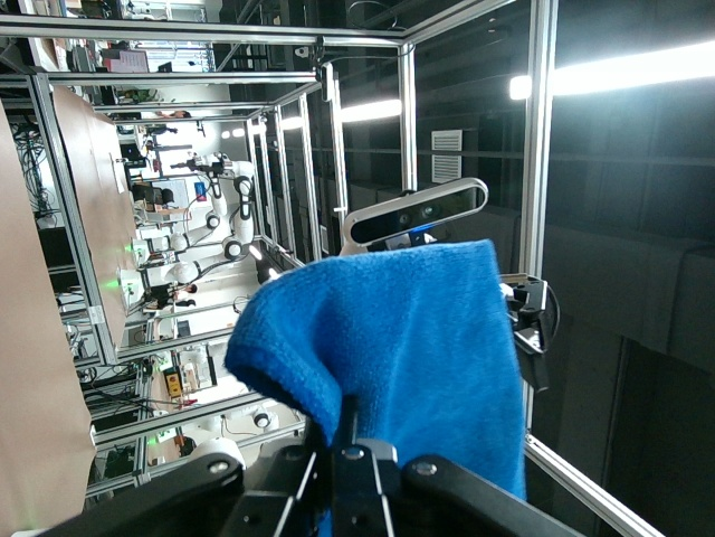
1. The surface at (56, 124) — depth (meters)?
approx. 1.529 m
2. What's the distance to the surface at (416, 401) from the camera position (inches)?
approx. 6.2 in
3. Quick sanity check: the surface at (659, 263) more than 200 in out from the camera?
no
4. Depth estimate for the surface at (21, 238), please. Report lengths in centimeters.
approx. 104.7 cm
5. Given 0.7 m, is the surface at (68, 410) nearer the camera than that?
no
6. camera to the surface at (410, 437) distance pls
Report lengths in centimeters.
approx. 15.5 cm
